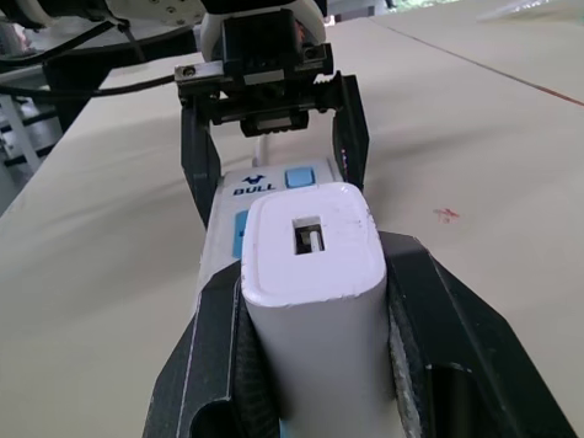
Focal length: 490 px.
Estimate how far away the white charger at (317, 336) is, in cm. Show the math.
Real size ≈ 2.0 cm
Edges: (262, 344), (388, 327)
Size in the image = √((388 - 262)² + (344 - 327)²) = 127 px
Depth = focal length × real size / size in the image = 490 × 2.0 / 127 = 7.7 cm
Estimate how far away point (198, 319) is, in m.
0.074
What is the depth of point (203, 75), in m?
0.214
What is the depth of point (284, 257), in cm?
7.7
